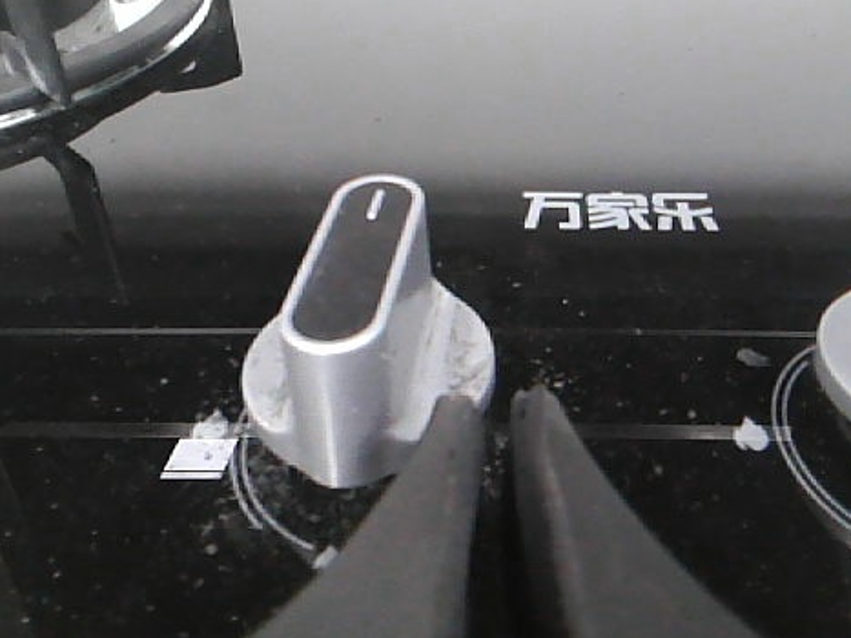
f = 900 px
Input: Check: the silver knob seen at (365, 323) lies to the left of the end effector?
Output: Yes.
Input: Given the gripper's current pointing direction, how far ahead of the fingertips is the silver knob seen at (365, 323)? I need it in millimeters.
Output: About 16 mm, forward only.
